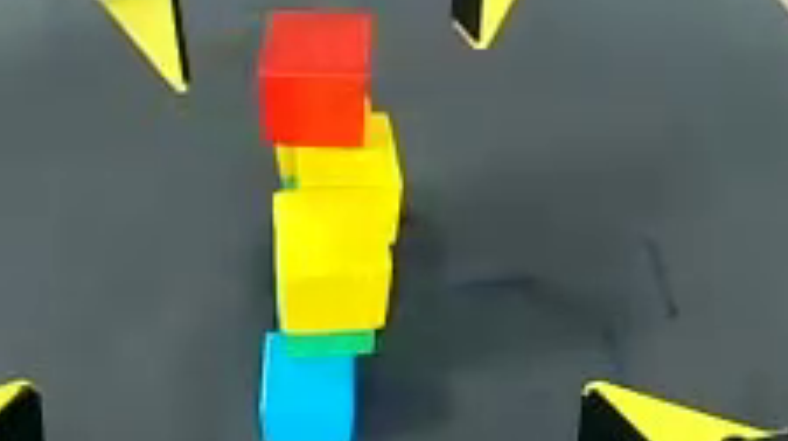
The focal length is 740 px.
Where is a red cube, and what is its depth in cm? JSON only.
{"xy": [309, 54], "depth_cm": 20.9}
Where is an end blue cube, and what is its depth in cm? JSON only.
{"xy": [302, 390], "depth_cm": 22.9}
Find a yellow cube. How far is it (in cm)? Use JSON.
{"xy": [334, 267], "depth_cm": 19.2}
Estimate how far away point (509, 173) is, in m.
0.337
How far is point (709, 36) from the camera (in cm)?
41.7
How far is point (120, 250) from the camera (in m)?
0.305
